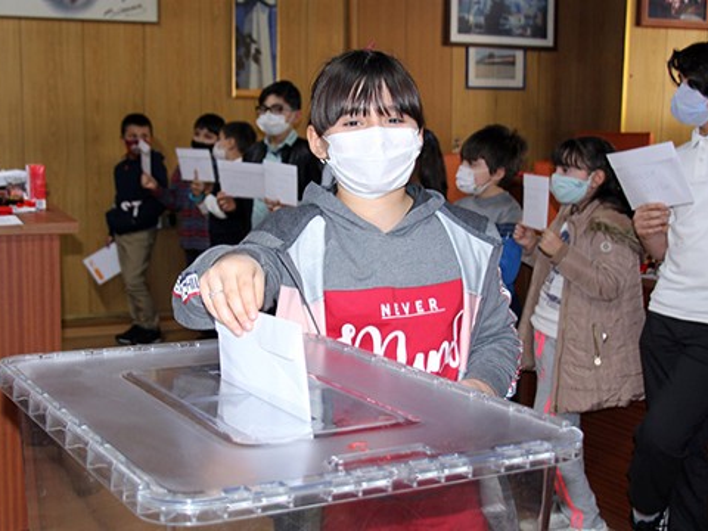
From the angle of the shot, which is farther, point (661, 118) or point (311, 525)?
point (661, 118)

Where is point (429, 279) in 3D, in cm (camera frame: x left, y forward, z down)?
(-12, 170, 2)

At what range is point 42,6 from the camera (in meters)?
6.80

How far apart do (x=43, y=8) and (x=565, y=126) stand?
411 cm

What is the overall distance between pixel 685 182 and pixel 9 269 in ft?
6.94

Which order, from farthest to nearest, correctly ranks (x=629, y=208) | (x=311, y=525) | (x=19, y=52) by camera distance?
(x=19, y=52) > (x=629, y=208) > (x=311, y=525)

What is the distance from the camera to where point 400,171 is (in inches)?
68.6

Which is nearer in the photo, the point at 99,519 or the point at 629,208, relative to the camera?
the point at 99,519

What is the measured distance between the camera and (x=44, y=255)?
3.44 m

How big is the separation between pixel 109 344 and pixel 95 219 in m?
0.93

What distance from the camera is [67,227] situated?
3.46m

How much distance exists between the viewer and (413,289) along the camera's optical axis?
1674 millimetres

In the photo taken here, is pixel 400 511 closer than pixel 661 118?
Yes

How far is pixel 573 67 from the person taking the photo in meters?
8.32

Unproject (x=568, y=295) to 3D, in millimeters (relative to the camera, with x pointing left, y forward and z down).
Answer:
(-691, 3331, 97)

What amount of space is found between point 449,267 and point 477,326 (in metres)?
0.11

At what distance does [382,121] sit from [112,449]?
2.84 ft

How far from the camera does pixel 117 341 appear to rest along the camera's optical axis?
679cm

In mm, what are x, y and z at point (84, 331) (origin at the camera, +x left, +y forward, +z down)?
(1794, 6951, 438)

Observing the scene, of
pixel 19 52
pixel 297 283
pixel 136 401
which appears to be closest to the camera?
pixel 136 401

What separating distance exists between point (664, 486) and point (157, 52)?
16.8 feet

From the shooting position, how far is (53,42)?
271 inches

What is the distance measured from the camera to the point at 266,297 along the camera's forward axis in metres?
1.65
